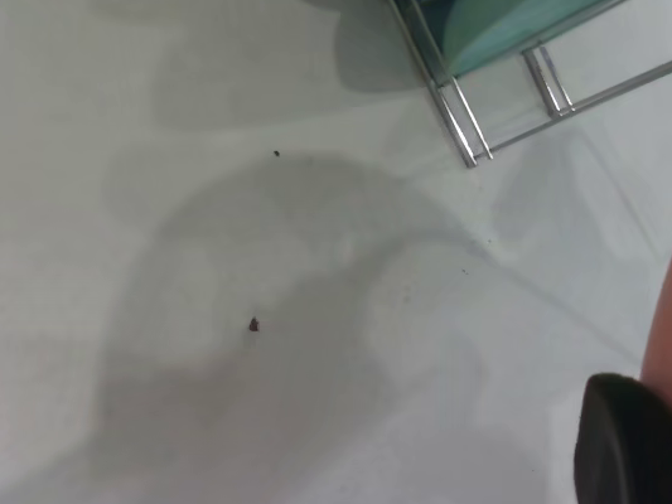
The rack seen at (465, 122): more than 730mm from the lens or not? Nope.
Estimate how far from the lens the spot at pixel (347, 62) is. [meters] Roughly 0.32m.
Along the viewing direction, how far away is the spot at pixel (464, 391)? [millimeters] Maybe 324mm.
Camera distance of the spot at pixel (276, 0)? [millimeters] Depth: 298mm.
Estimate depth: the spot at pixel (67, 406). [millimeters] Roughly 215mm from the viewpoint.
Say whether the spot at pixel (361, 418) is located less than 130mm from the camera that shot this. Nope.
